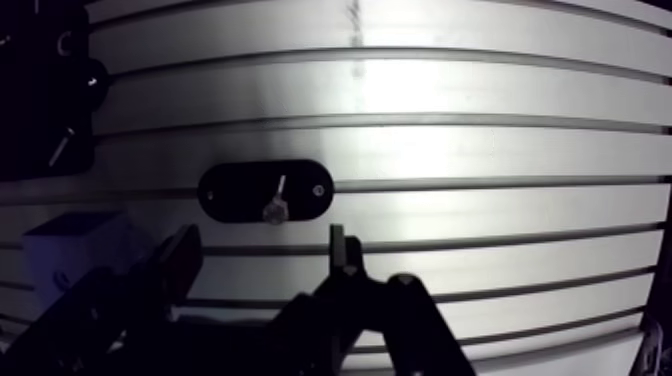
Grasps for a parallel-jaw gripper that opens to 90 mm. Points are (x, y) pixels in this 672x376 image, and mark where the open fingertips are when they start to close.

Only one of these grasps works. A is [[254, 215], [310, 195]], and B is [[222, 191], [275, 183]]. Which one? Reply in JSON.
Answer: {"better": "A", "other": "finger_hits_object"}

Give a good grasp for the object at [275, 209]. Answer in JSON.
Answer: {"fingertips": [[260, 189], [303, 217]]}

